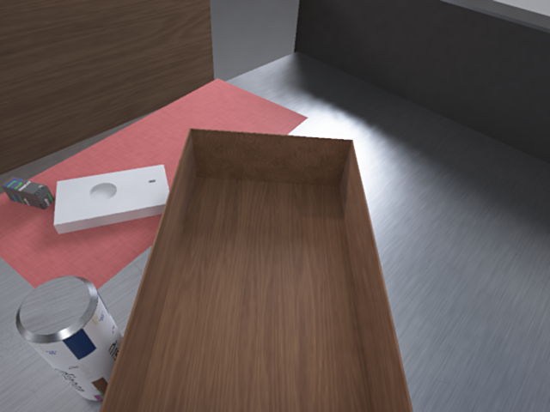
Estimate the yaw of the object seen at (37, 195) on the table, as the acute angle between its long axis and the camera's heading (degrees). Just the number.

79

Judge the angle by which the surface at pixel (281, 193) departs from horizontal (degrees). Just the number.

0

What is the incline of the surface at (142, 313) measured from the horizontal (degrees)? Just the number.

90

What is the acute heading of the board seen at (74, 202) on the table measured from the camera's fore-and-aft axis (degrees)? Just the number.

66

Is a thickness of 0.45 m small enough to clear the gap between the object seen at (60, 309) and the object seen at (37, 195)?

nope

